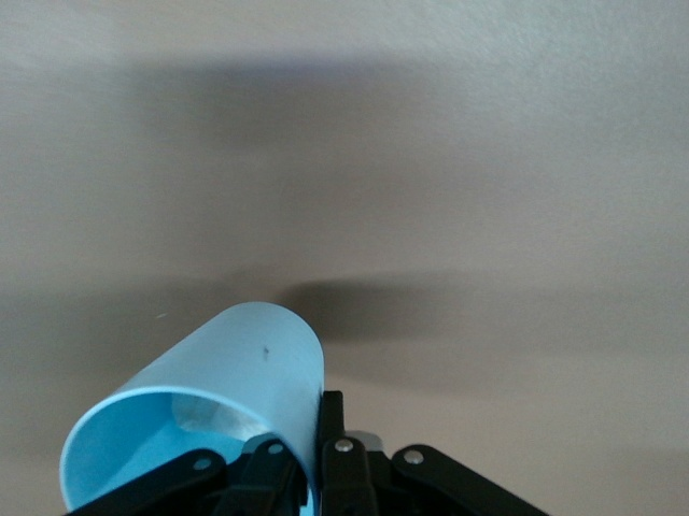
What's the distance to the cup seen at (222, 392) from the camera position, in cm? Close to 11 centimetres.
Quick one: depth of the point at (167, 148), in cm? 19 centimetres.
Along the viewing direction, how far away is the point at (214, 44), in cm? That's 17 centimetres.
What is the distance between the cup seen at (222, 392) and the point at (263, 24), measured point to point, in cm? Approximately 14 centimetres.
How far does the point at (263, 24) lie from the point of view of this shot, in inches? 6 inches or so.
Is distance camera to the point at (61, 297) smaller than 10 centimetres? no
